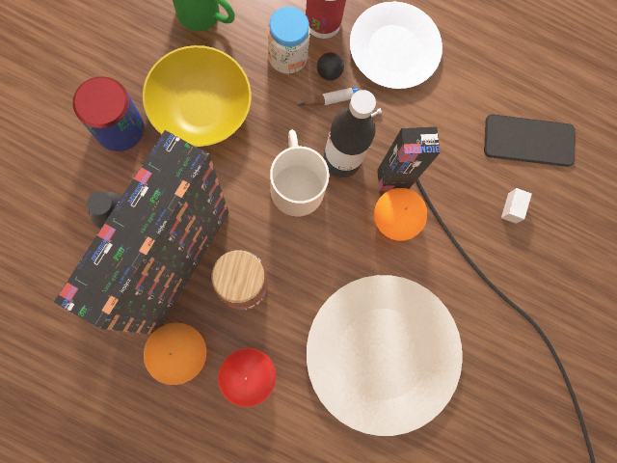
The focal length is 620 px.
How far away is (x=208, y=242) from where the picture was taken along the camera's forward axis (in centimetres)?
91.4

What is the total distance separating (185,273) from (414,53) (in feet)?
1.656

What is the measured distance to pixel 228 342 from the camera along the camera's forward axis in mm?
908

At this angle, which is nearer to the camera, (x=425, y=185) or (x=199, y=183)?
(x=199, y=183)

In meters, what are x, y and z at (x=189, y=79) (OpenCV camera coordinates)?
(-0.184, -0.235, 0.970)

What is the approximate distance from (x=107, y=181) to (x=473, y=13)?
650 mm

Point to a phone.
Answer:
[529,140]

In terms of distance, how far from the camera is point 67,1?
99.1 centimetres

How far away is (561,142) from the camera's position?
3.234ft

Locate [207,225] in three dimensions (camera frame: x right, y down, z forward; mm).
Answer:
(-135, -8, 842)

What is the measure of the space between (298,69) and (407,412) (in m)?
0.546

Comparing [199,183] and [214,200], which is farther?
[214,200]

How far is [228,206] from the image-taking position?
3.101 feet

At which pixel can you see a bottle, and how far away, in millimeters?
(351, 135), 803 millimeters

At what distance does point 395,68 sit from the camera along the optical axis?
0.998 m

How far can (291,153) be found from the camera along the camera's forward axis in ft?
2.937

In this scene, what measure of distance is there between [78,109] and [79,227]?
179 millimetres

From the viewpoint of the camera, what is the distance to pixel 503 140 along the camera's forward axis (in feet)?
3.218

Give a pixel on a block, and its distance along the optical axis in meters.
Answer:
(516, 205), 0.935 meters

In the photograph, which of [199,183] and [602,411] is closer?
[199,183]

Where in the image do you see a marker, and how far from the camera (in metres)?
(332, 97), 0.968 metres
